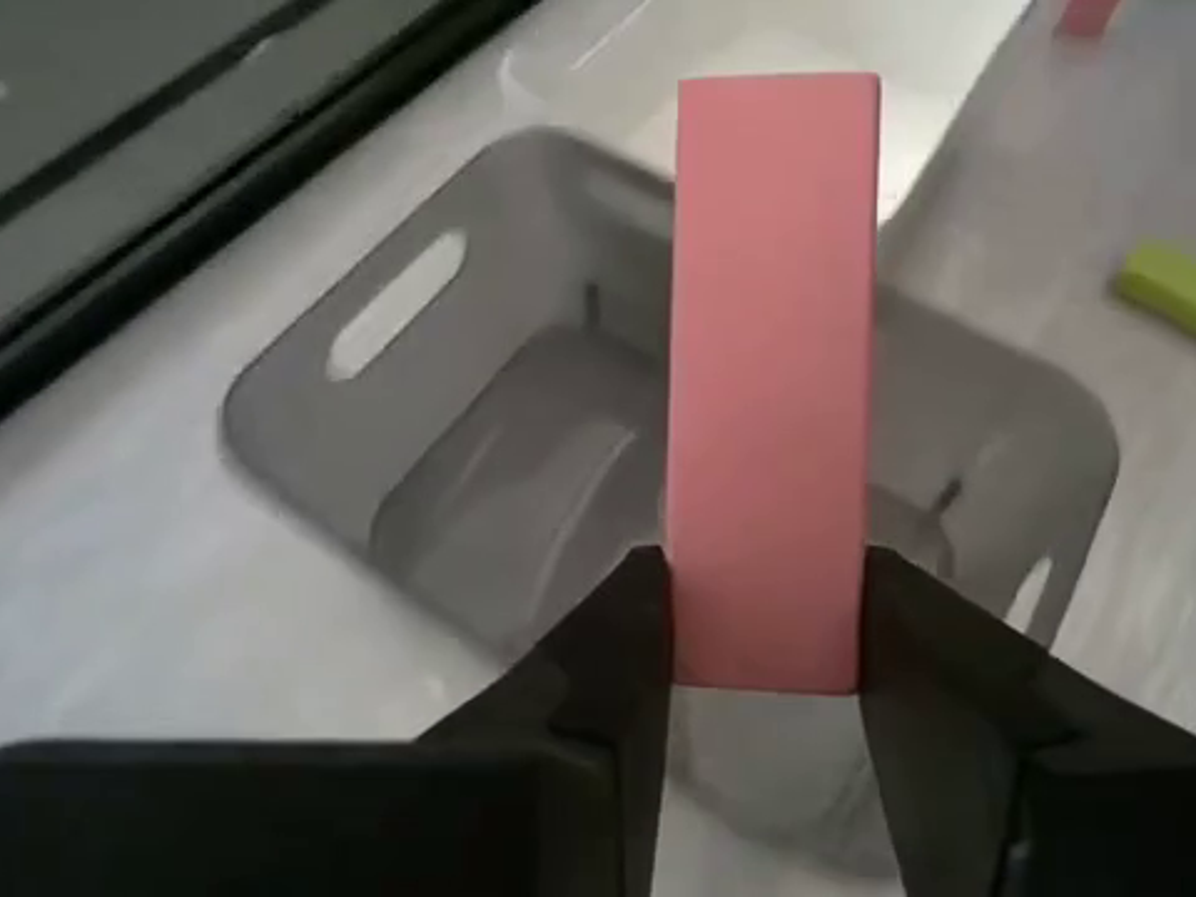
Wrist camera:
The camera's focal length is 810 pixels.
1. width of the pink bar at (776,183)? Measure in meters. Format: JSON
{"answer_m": 0.024}
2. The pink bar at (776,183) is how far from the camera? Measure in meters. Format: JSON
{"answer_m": 0.099}
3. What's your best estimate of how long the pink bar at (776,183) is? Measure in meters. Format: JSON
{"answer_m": 0.075}
